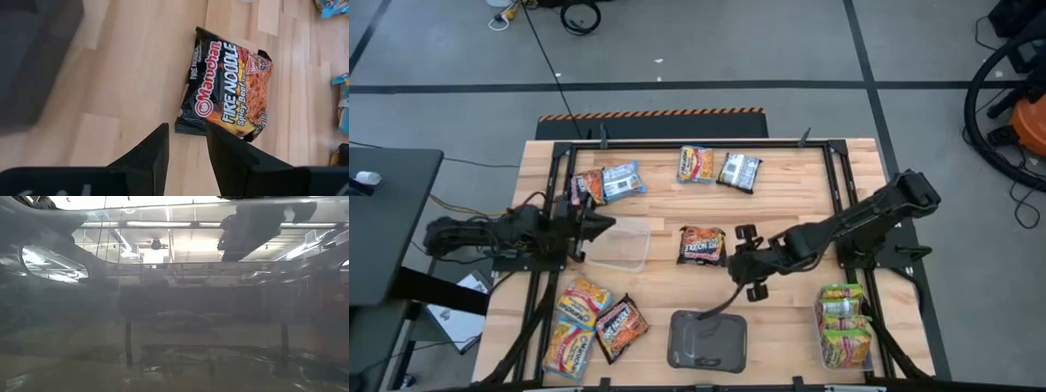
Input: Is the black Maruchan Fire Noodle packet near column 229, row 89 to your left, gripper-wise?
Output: Nope.
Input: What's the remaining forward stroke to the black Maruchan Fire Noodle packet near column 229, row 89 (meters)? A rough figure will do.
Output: 0.12
